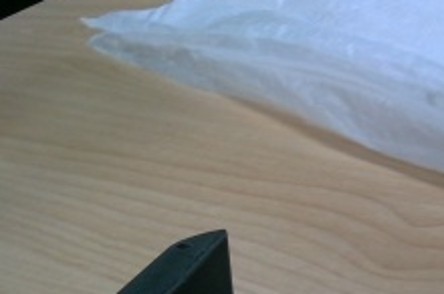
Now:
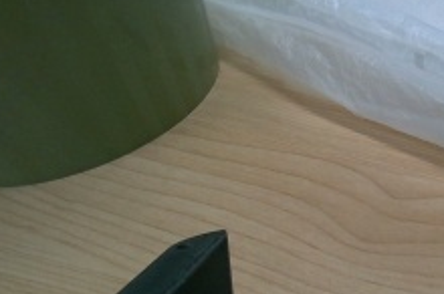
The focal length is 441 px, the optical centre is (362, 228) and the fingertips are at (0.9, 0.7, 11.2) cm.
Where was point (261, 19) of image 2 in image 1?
[281, 68]
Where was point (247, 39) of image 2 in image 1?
[267, 86]
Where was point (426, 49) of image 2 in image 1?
[437, 88]
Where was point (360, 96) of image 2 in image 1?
[379, 135]
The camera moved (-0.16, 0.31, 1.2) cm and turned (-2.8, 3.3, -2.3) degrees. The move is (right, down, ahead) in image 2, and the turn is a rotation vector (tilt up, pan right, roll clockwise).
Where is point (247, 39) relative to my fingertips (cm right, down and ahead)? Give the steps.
In image 1: (267, 86)
Lens distortion: small, but the point shifts too little to triangulate reliably
Depth ~ 25.8 cm
Right of the camera ~ -6.8 cm
Down from the camera ~ -11.2 cm
From the fingertips = (right, down, depth) - fingertips = (-6.8, -11.2, 25.8) - (0.9, 0.7, 11.2) = (-7.7, -11.9, 14.6) cm
Between the fingers? no
